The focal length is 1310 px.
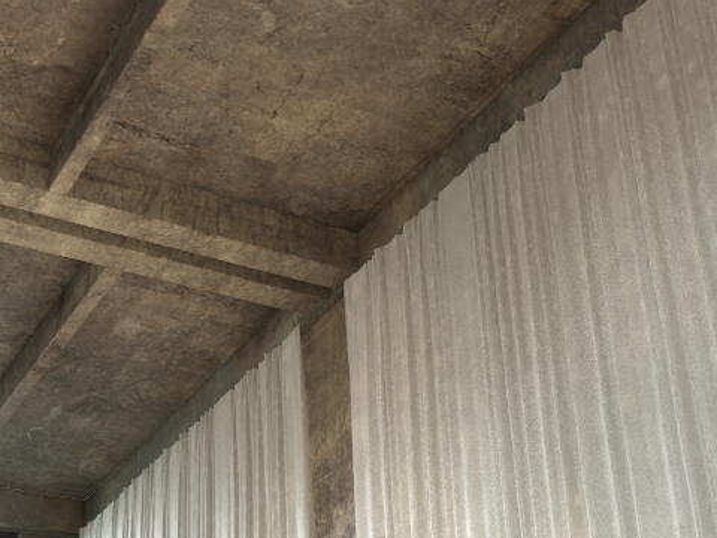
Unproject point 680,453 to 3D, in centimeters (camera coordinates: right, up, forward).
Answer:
(234, -134, 944)

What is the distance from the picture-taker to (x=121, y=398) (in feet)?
61.0

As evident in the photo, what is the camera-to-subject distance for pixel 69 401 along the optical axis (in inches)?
733

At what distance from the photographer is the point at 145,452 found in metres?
19.8

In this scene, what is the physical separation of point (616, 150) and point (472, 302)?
2.16 m

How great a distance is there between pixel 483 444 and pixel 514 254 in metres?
1.74

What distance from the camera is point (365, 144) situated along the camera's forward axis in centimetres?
1377

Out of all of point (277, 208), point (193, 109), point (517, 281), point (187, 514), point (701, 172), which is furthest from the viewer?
point (187, 514)

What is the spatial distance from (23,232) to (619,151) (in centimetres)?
643

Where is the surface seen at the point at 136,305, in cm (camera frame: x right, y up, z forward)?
(-277, -46, 1639)

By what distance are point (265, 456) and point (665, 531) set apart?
23.3 feet

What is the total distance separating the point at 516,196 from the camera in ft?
39.8

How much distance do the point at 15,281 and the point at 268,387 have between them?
10.8ft

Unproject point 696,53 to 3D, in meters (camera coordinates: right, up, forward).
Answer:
(2.63, 1.66, 10.37)

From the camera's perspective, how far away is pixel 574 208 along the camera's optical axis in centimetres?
1131

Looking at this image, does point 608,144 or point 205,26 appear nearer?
point 608,144

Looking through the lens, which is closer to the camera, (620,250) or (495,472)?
(620,250)

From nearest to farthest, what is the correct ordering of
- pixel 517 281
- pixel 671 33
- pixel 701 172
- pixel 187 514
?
pixel 701 172 < pixel 671 33 < pixel 517 281 < pixel 187 514

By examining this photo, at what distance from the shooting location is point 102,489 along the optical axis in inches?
835

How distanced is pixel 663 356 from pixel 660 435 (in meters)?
0.62

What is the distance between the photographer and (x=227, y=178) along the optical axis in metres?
14.2

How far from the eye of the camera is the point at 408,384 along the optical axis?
42.5 feet

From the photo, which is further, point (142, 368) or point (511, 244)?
point (142, 368)
